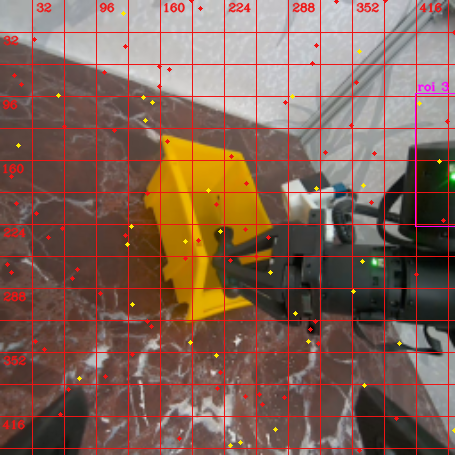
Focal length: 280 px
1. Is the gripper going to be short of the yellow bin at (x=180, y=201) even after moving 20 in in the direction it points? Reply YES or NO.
NO
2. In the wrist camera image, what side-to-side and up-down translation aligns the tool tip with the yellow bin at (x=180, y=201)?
Jog 1.5 in left and 0.0 in up.
